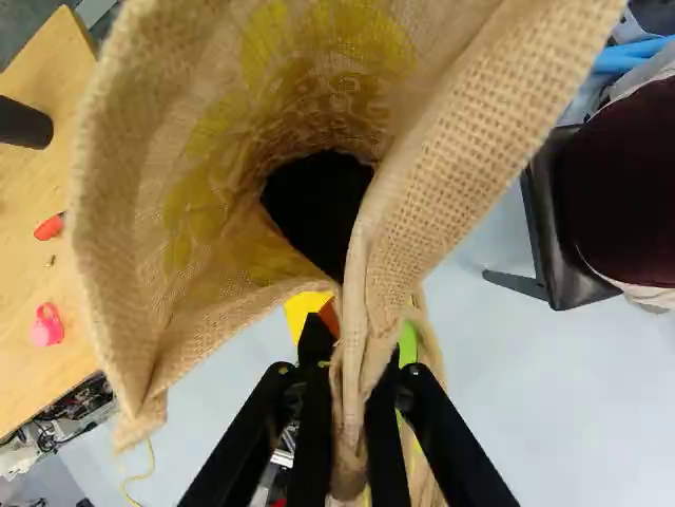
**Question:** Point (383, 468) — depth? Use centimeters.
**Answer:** Approx. 8.3 cm

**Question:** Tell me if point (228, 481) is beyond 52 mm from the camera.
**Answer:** Yes

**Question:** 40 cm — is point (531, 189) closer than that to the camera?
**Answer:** No

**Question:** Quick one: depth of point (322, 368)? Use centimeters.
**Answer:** Approx. 11.9 cm

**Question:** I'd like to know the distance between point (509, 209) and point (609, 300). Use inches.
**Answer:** Approx. 21.9 in

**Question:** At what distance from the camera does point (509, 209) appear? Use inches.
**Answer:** Approx. 41.0 in

